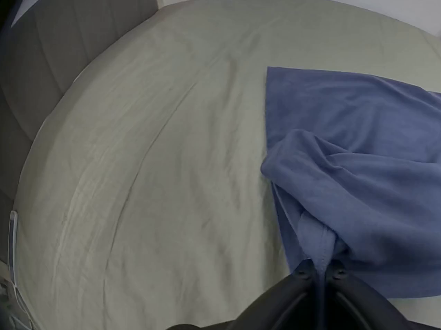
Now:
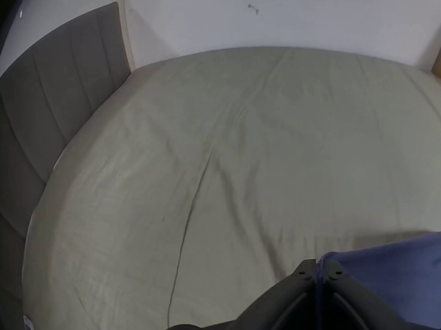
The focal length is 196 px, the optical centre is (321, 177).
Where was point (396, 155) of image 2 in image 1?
[394, 80]
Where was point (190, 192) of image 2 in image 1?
[196, 75]
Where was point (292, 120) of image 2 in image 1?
[300, 40]
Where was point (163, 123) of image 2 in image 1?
[184, 36]
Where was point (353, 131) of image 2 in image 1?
[356, 56]
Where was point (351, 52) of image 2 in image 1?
[374, 12]
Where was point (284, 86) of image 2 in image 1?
[300, 20]
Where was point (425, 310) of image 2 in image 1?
[399, 201]
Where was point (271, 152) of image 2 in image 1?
[275, 55]
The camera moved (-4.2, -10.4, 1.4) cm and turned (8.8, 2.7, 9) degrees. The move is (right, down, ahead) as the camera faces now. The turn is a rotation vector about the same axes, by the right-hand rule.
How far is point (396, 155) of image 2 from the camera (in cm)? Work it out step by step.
Match in image 1: (394, 80)
Lens distortion: too large to triangulate
Estimated depth ≈ 32.8 cm
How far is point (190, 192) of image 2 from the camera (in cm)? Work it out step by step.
Match in image 1: (196, 75)
Lens distortion: too large to triangulate
Estimated depth ≈ 22.2 cm
